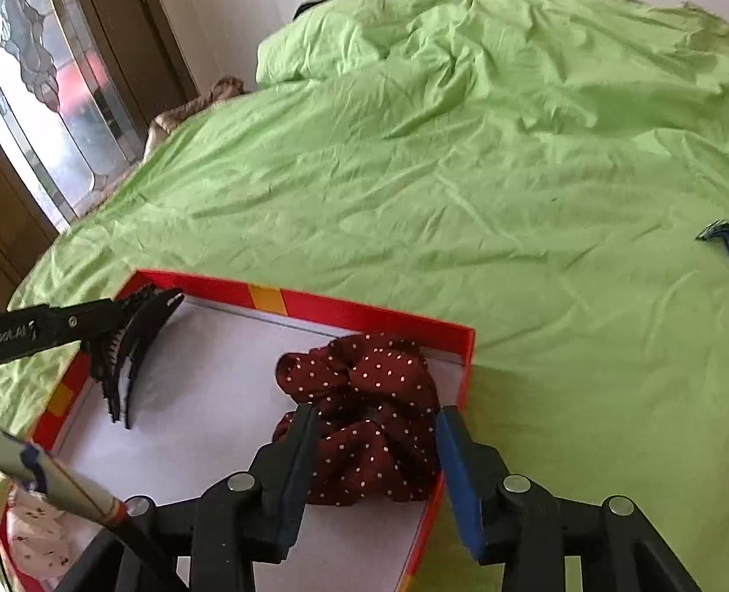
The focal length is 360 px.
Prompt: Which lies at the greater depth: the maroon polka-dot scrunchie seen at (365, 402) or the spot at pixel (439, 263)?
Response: The spot at pixel (439, 263), by depth.

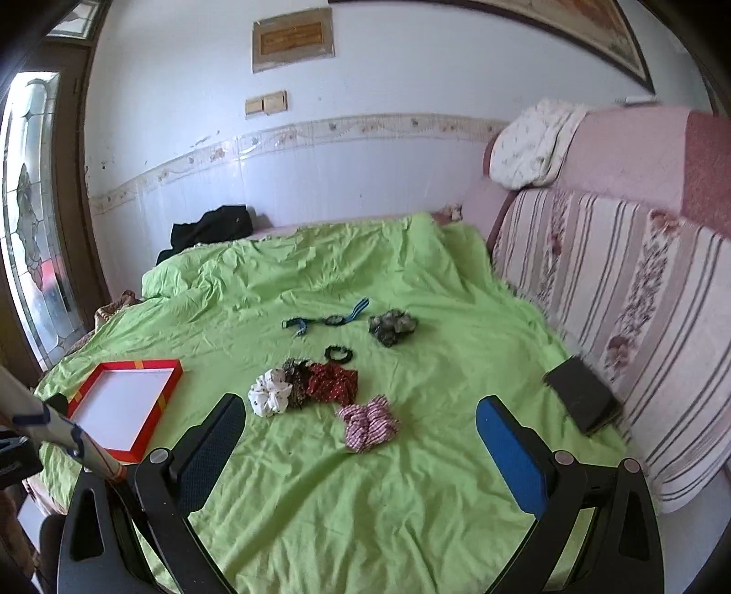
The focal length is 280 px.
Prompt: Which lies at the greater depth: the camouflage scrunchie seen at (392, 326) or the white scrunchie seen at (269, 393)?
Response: The camouflage scrunchie, by depth.

